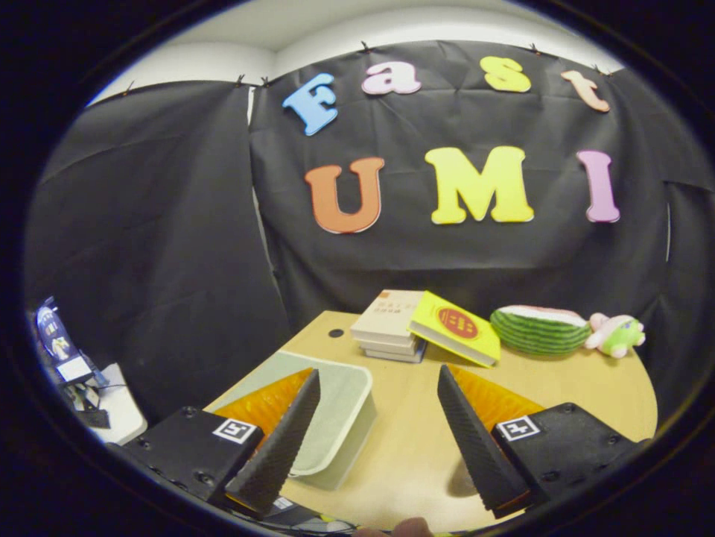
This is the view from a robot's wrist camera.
need distance the yellow book near (x=456, y=327) to the watermelon-slice toy near (x=541, y=329)
(in mm) No need to be exact. Digits only.
Answer:
231
Tell me the distance between the camera and the watermelon-slice toy near (x=541, y=329). (in mm) No need to be exact. Digits only.
Answer:
449
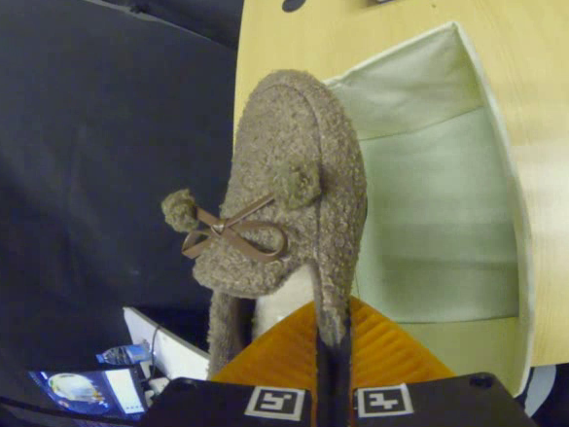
need distance the spot at (x=82, y=117) to the open pale green storage box near (x=437, y=209)
(in mm) No need to be exact. Digits only.
Answer:
826
Tell me the distance between the camera and the open pale green storage box near (x=437, y=209). (in mm) No need to be exact. Digits only.
Answer:
309
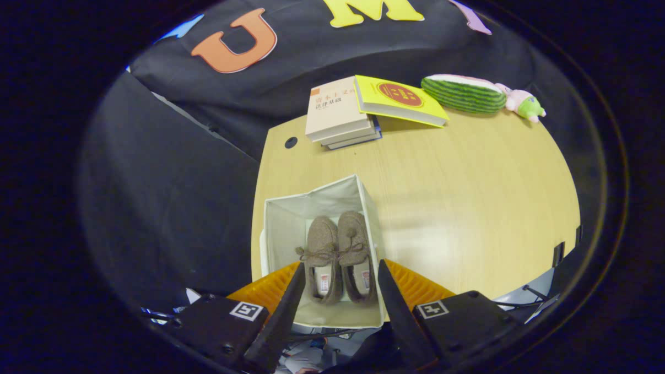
need distance the yellow book near (x=398, y=98) to the wooden table near (x=467, y=200)
(in mm) No need to be exact. Digits only.
Answer:
343
Tell me the distance between the camera and the yellow book near (x=398, y=98). (in mm) No need to be exact. Digits only.
Answer:
390
